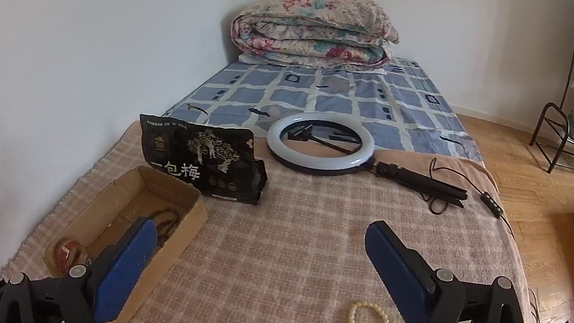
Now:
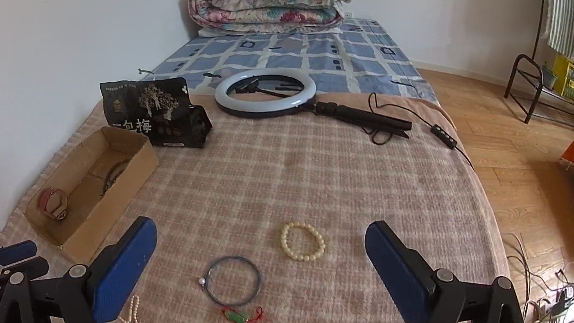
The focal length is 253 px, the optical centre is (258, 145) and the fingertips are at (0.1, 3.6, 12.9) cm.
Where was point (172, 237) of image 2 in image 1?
[229, 313]
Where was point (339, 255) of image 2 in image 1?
out of view
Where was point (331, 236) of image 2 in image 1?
[395, 315]
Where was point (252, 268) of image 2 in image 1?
out of view
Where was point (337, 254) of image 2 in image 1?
out of view
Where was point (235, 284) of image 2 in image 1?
out of view
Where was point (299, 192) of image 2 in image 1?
[366, 268]
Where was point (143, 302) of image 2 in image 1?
out of view
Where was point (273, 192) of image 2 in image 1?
[340, 267]
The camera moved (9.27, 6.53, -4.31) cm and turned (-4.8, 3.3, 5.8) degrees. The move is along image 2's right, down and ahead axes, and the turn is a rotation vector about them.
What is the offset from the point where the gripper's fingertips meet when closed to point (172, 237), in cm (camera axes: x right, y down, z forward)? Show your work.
Match in image 1: (229, 313)
Lens distortion: too large to triangulate
Depth ≈ 33.6 cm
Right of the camera ≈ -12.6 cm
Down from the camera ≈ 13.4 cm
From the fingertips = (right, down, depth) − fingertips = (-12.6, 13.4, 33.6) − (0.1, 3.6, 12.9) = (-12.7, 9.8, 20.7) cm
Would closing now pinch that exact spot? no
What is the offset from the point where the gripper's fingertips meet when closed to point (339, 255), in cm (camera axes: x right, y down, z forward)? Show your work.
Match in image 1: out of view, so can't triangulate
Depth ≈ 29.6 cm
Right of the camera ≈ 10.5 cm
Down from the camera ≈ 14.3 cm
From the fingertips = (right, down, depth) − fingertips = (10.5, 14.3, 29.6) − (0.1, 3.6, 12.9) = (10.4, 10.7, 16.7) cm
Would closing now pinch that exact spot? no
